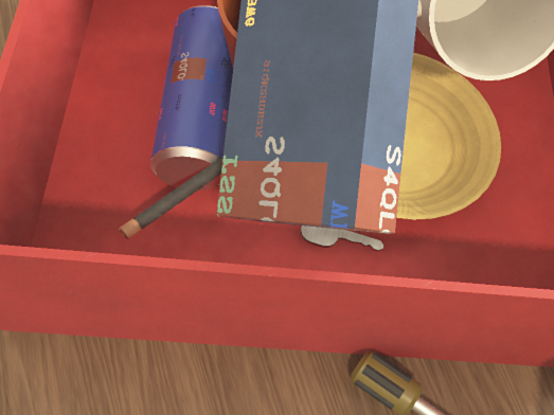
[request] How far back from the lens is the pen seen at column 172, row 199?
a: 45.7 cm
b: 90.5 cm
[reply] a
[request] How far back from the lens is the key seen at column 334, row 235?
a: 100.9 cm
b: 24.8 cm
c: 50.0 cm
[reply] c
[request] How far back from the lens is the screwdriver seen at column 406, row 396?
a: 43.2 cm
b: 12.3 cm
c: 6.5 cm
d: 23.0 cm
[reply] a
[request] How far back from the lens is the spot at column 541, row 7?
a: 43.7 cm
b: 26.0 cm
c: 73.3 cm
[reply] a
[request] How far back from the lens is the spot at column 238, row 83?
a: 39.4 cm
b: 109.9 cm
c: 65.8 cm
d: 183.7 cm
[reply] a
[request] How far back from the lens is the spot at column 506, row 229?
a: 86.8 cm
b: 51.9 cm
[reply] b
